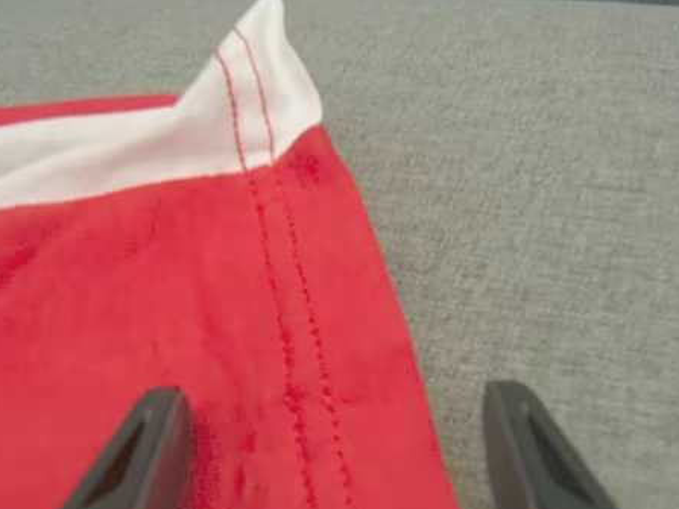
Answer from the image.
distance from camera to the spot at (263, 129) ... 14.4 cm
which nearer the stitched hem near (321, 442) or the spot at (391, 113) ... The stitched hem near (321, 442)
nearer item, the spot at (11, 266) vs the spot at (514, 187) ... The spot at (11, 266)
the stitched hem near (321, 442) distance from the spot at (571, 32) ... 15.1 cm
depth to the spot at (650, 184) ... 14.9 cm
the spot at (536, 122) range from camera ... 17.0 cm
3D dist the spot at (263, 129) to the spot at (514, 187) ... 5.1 cm
